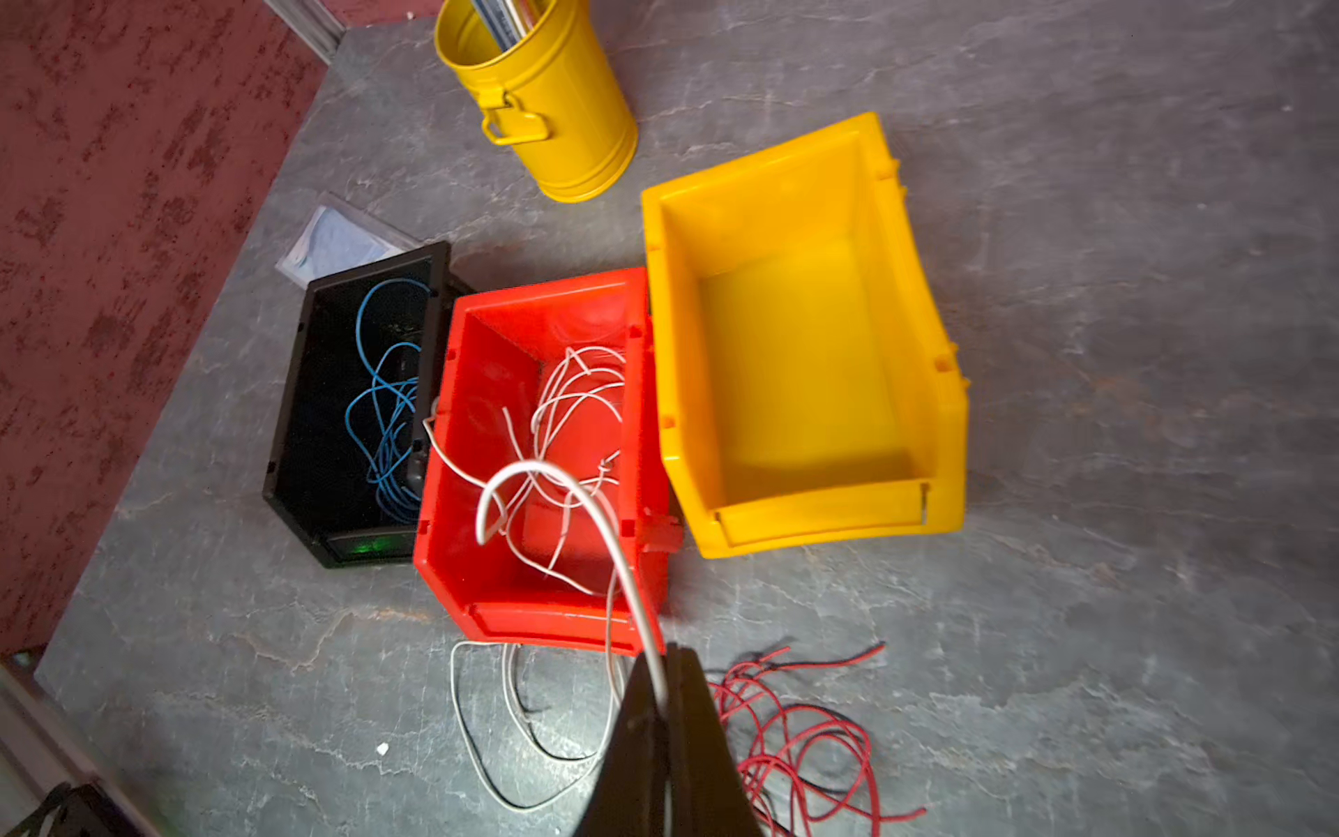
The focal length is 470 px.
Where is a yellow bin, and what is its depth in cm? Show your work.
Location: (546, 91)
Edge pixels: (483, 113), (609, 64)
Size in pixels = √((609 − 483)² + (113 − 64)²) = 135 px
Real size ≈ 8.9 cm
Distance from the camera = focal length × real size ÷ size in pixels = 470 × 8.9 ÷ 135 = 31.0 cm
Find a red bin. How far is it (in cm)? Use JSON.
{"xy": [513, 329], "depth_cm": 29.0}
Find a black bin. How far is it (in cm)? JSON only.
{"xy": [318, 489], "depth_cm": 30.9}
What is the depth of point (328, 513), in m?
0.315
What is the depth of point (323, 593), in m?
0.350
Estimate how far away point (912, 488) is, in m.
0.206
